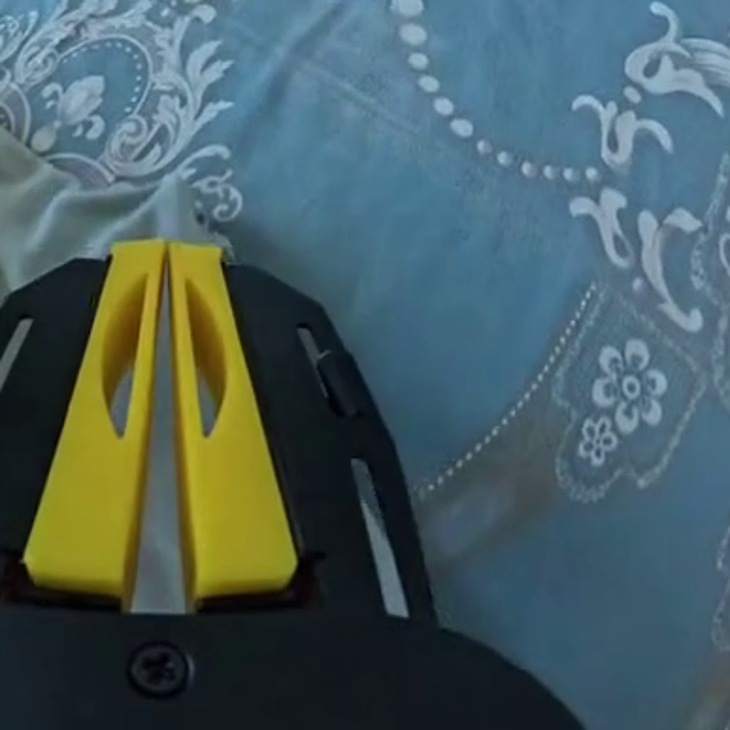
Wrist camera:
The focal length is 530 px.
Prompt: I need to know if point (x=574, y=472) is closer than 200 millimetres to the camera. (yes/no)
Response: no

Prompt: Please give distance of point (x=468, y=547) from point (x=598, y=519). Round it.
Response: Somewhere around 9 centimetres.

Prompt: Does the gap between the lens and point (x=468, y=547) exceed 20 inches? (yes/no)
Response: no

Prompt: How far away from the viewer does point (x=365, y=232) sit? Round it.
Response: Close to 38 centimetres.

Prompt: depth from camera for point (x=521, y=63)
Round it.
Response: Depth: 40 centimetres.

